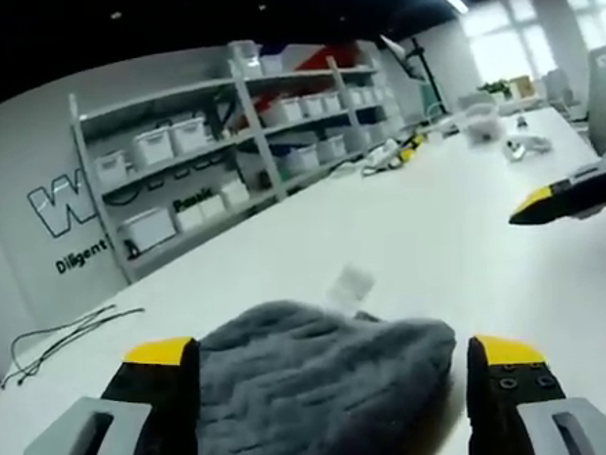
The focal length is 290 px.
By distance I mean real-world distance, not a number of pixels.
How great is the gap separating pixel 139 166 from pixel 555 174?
7.805 feet

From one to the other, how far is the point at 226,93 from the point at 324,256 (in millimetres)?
2715

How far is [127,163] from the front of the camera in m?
1.970

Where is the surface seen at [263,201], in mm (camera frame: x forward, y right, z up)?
(2687, -366, 240)

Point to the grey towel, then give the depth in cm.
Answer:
[300,400], 14.1 cm

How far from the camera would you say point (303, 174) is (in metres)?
3.095

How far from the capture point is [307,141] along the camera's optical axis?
376.1cm

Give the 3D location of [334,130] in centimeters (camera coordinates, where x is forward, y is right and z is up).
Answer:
(393.4, 42.2, 135.4)

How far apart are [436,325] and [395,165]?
0.972m

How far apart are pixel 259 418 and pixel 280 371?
0.120ft

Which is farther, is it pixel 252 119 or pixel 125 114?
pixel 252 119

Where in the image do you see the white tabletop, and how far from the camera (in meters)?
[437,227], 0.410 meters

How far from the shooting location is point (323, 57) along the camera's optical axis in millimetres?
4036

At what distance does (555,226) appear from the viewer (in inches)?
9.93

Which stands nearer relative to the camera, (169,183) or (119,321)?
(119,321)

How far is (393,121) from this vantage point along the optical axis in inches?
177.60

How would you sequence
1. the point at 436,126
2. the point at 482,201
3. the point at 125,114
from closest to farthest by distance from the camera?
the point at 482,201, the point at 436,126, the point at 125,114

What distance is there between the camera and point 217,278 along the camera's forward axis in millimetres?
598

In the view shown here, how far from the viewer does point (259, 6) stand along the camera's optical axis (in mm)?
2864
